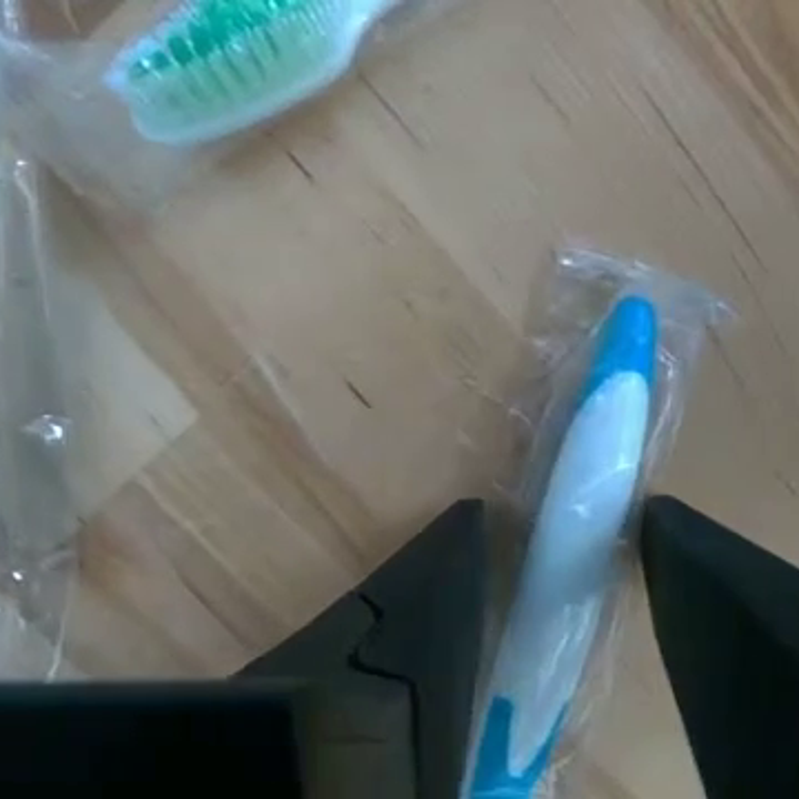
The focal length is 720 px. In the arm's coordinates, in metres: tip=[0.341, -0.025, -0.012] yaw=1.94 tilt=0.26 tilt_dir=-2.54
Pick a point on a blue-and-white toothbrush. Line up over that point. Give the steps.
Blue-and-white toothbrush: pixel (569, 567)
Going straight down, the gripper lands at: (576, 519)
Offset right in the image ≈ -0.001 m
Offset up in the image ≈ -0.004 m
Image right, in the arm's axes = (cos(yaw), sin(yaw)) = (cos(1.94), sin(1.94)) = (-0.361, 0.933)
Image up, in the arm's axes = (-sin(yaw), cos(yaw)) = (-0.933, -0.361)
Move = offset right × image right + offset up × image up = -0.001 × (-0.361, 0.933) + (-0.004) × (-0.933, -0.361) = (0.004, 0.001) m
New position = tip + move = (0.341, -0.025) + (0.004, 0.001) = (0.345, -0.024) m
Distance to move = √(0.004² + 0.001²) = 0.004 m
Lined up before moving (within 0.02 m)? 0.004 < 0.02, so yes
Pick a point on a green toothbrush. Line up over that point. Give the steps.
Green toothbrush: pixel (238, 58)
Going straight down, the gripper lands at: (576, 519)
Offset right in the image ≈ -0.042 m
Offset up in the image ≈ 0.062 m
Image right, in the arm's axes = (cos(yaw), sin(yaw)) = (cos(1.94), sin(1.94)) = (-0.361, 0.933)
Image up, in the arm's axes = (-sin(yaw), cos(yaw)) = (-0.933, -0.361)
Move = offset right × image right + offset up × image up = -0.042 × (-0.361, 0.933) + 0.062 × (-0.933, -0.361) = (-0.043, -0.062) m
New position = tip + move = (0.341, -0.025) + (-0.043, -0.062) = (0.298, -0.087) m
Distance to move = √((-0.043)² + (-0.062)²) = 0.075 m
Lined up before moving (within 0.02 m)? 0.075 ≥ 0.02, so no
